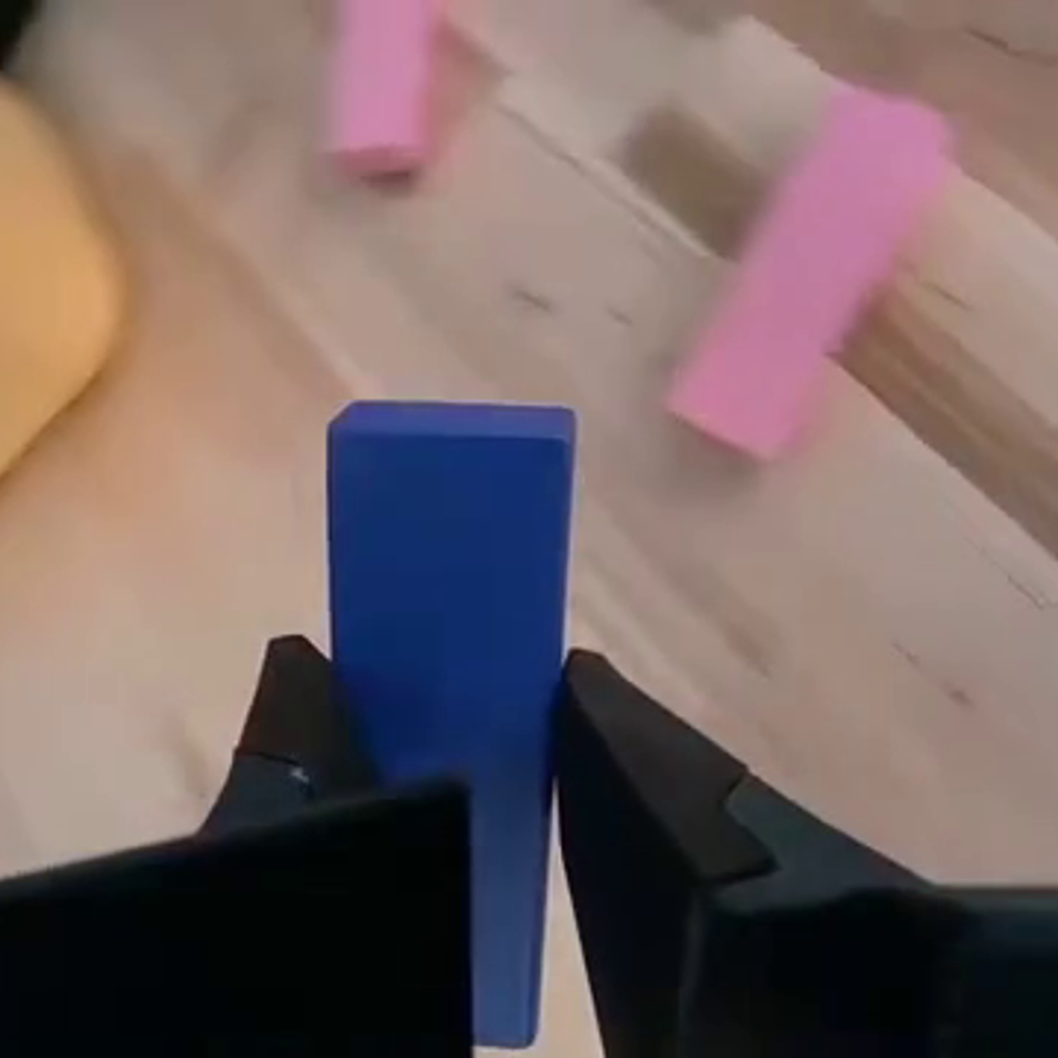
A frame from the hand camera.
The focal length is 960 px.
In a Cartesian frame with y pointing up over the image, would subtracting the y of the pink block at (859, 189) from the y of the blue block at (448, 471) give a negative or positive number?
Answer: Negative
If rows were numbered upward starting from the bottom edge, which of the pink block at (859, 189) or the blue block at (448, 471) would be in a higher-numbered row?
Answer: The pink block
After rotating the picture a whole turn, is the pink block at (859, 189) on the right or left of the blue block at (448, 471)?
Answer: Right
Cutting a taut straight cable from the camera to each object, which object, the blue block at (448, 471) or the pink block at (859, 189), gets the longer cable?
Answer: The pink block
